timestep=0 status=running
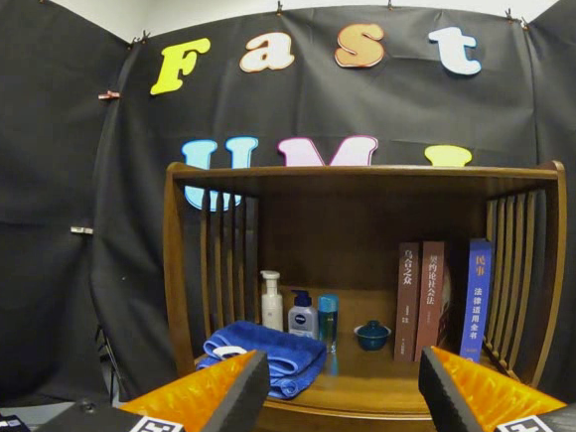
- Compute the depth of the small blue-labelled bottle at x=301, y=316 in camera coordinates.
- 65.2 cm
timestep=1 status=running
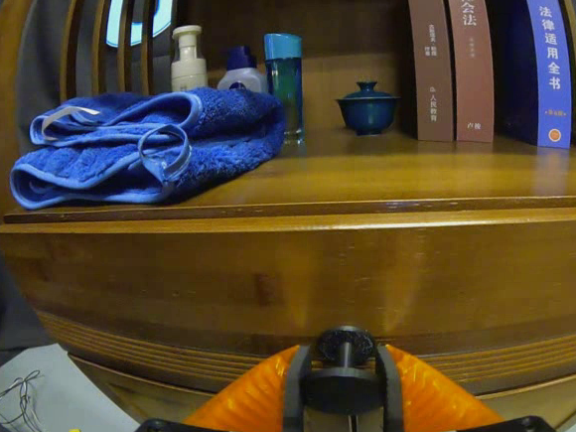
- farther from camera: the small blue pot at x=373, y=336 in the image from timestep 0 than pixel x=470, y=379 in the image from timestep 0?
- yes
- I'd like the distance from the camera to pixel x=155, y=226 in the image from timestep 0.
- 123.5 cm
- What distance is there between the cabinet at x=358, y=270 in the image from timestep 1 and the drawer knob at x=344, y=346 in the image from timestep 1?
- 4.0 cm
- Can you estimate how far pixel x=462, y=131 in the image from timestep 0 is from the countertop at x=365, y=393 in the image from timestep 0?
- 94.8 cm
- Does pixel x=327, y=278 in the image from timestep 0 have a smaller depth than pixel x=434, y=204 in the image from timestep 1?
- no
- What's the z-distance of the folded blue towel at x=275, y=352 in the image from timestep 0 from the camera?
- 47.7 cm
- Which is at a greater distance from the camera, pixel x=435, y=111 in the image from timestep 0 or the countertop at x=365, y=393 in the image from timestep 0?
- pixel x=435, y=111 in the image from timestep 0
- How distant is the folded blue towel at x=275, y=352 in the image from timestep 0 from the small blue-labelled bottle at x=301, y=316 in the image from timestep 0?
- 18.3 cm
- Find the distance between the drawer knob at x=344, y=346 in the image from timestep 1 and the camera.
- 12.5 cm
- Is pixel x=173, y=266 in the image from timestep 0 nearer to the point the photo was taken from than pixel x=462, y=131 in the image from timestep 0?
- yes
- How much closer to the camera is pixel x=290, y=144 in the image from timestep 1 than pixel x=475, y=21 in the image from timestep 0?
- 61.2 cm
